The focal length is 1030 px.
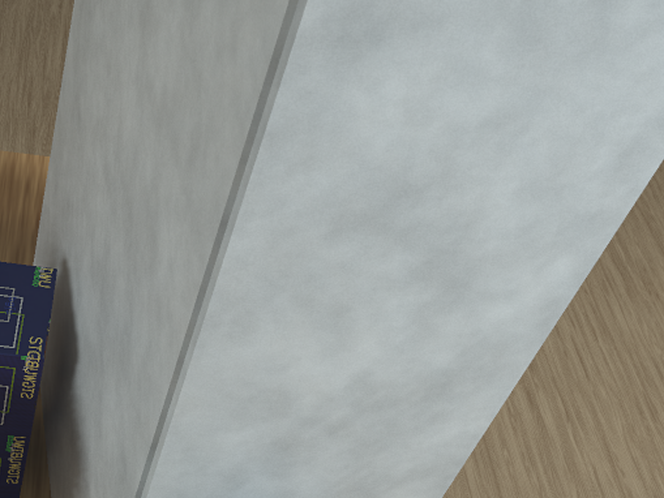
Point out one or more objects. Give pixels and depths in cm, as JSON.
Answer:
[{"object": "box", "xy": [9, 380], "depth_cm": 73.8}]

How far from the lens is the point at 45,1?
2.472m

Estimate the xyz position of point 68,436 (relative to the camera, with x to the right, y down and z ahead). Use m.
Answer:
(-0.198, 0.140, 0.784)

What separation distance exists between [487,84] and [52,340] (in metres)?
0.562

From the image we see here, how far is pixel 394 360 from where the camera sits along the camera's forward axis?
1.755 ft

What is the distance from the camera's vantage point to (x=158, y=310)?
531mm

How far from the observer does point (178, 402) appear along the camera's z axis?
20.03 inches

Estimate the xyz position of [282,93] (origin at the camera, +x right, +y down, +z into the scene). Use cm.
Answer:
(-1.9, -5.8, 38.2)

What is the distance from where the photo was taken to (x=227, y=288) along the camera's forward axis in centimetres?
45.6

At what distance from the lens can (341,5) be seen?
360mm

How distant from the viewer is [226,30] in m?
0.429

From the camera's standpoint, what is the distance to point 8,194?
3.552ft

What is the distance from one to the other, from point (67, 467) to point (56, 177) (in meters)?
0.237
